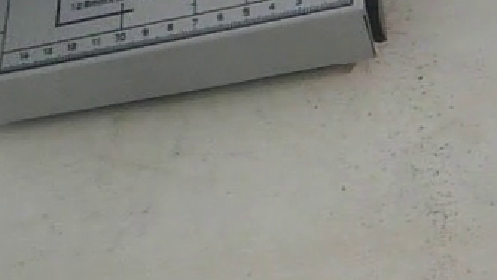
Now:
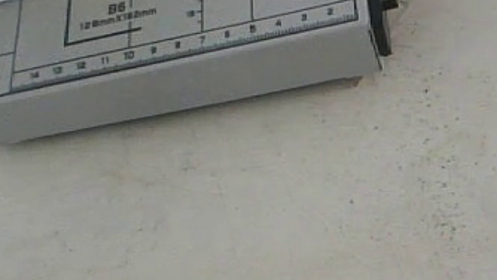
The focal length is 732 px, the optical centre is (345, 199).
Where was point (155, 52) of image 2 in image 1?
[147, 35]
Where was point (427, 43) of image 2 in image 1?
[422, 31]
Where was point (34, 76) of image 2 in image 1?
[24, 57]
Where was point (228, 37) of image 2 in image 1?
[221, 21]
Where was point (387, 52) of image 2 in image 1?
[382, 39]
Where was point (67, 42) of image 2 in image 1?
[58, 23]
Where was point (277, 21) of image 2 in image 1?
[271, 5]
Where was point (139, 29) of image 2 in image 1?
[131, 10]
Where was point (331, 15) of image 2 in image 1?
[325, 0]
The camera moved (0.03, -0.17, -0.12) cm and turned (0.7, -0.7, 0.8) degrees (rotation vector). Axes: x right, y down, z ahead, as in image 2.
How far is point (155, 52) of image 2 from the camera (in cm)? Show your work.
In image 1: (147, 35)
Lens distortion: small
Corrected for the turn = (147, 35) rotated by (-0.7, 0.7, -0.8) degrees = (155, 48)
Shift in y = 48 - 52 = -4 px, too small to triangulate
Estimated depth: about 28.3 cm
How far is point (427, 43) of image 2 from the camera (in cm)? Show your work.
In image 1: (422, 31)
Lens distortion: small
Corrected for the turn = (422, 31) rotated by (-0.7, 0.7, -0.8) degrees = (429, 39)
Shift in y = 39 - 43 = -4 px, too small to triangulate
Estimated depth: about 30.1 cm
